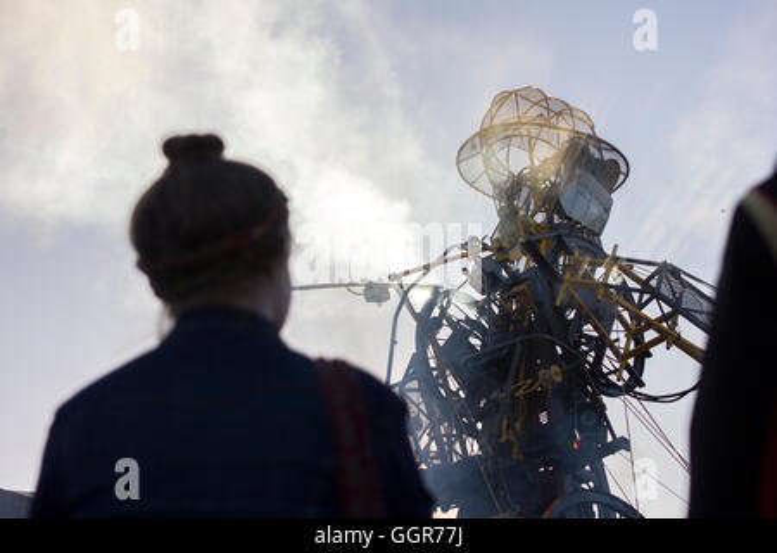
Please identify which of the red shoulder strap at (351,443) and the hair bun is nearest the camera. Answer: the red shoulder strap
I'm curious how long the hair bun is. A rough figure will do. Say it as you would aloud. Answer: seventy-nine millimetres
